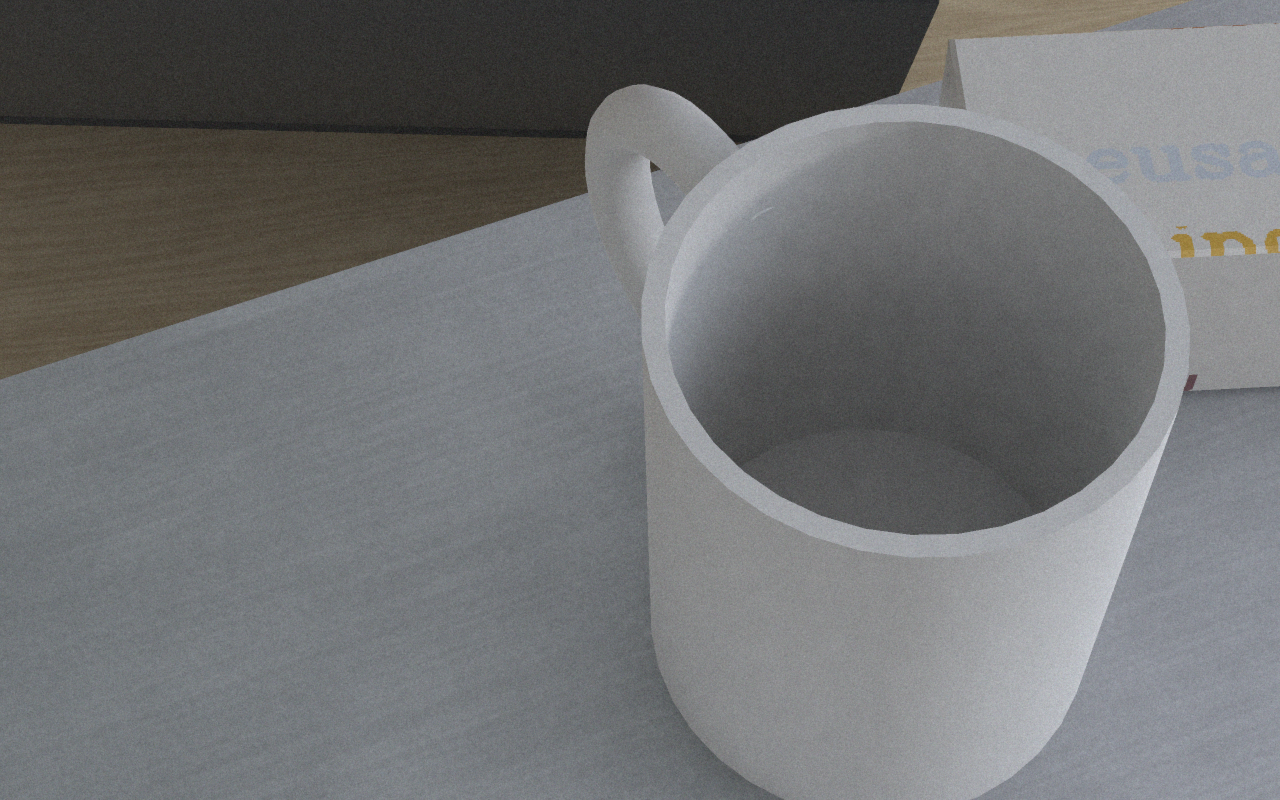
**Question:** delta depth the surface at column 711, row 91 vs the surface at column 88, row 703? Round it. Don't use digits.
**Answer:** twenty-eight centimetres

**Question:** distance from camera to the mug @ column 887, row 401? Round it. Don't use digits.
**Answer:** thirty-five centimetres

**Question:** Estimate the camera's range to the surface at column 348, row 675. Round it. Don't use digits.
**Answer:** thirty-four centimetres

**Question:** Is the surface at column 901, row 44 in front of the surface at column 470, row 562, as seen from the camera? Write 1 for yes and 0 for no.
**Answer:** 0

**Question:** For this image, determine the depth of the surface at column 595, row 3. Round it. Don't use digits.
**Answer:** fifty-one centimetres

